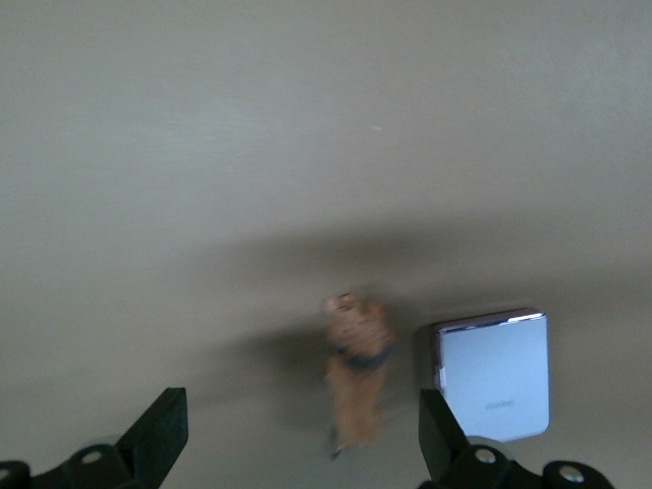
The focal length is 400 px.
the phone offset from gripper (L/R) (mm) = 112 to the right
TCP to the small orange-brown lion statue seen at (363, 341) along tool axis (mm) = 43
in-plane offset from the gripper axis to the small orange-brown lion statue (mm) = 28 to the right / 10 up
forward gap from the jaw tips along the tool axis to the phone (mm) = 90
